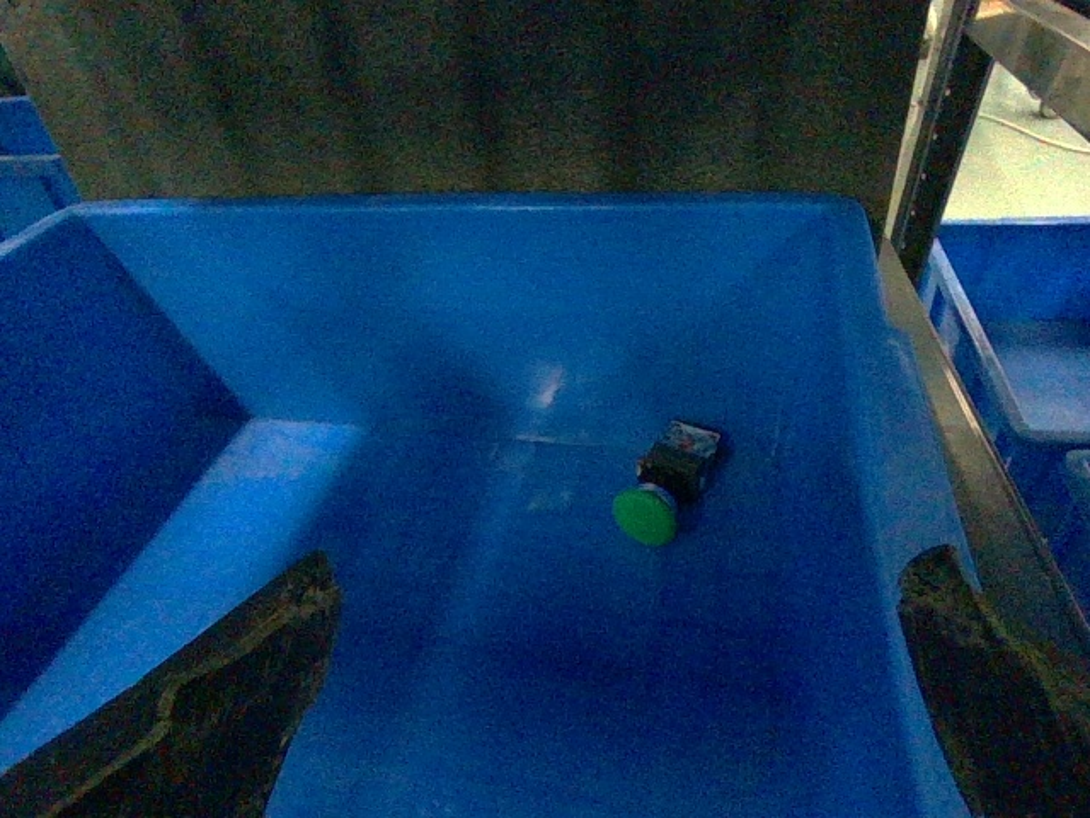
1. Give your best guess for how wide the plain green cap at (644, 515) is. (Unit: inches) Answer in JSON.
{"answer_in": 1.3}
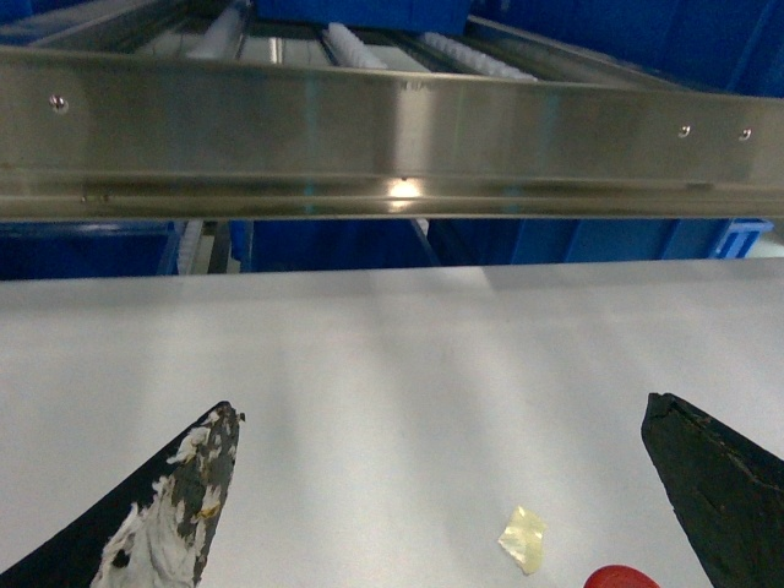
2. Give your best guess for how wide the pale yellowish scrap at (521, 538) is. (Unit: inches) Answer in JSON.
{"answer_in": 0.9}
